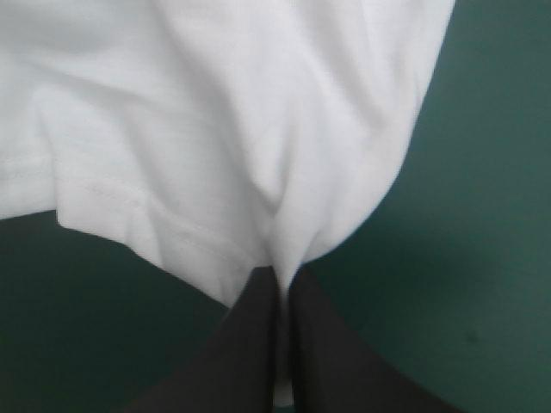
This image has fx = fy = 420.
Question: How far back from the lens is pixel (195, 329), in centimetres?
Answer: It's roughly 16.3 cm from the lens.

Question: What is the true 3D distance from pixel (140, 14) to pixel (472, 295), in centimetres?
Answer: Around 14.6 cm, point to point.

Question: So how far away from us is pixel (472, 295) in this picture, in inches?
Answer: Maybe 5.7 in.

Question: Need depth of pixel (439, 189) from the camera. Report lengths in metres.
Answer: About 0.145 m from the camera.

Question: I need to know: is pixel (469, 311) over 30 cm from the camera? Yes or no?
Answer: no

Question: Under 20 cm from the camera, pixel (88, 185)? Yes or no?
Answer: yes

